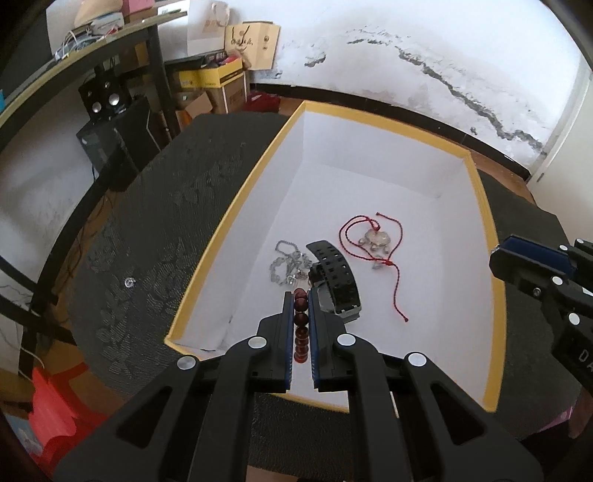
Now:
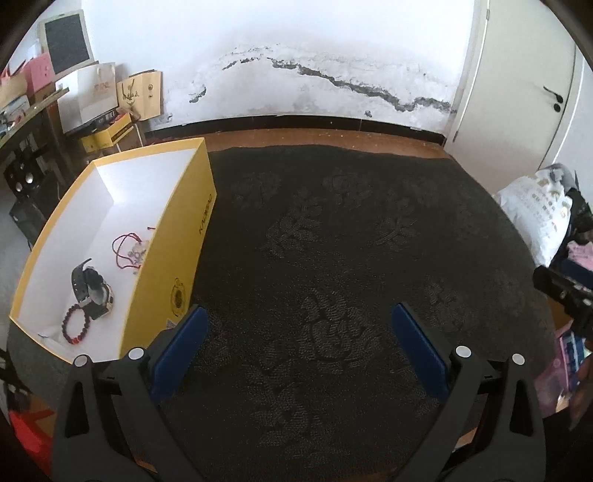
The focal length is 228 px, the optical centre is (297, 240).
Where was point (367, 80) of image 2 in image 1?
[481, 99]
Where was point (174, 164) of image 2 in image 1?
[423, 158]
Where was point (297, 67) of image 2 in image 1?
[422, 65]
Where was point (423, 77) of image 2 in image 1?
[527, 112]
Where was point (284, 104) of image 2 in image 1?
[400, 95]
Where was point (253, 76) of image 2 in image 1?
[377, 59]
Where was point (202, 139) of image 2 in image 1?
[469, 154]
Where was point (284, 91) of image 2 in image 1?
[404, 83]
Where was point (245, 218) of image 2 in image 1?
hidden
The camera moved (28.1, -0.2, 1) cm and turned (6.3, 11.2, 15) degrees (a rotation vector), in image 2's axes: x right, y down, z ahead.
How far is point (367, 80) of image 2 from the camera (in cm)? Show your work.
Match in image 1: (481, 99)
Lens distortion: too large to triangulate
Estimated depth ~ 124.1 cm
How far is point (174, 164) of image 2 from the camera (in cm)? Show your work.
Match in image 1: (423, 158)
Lens distortion: too large to triangulate
Estimated depth ~ 30.0 cm
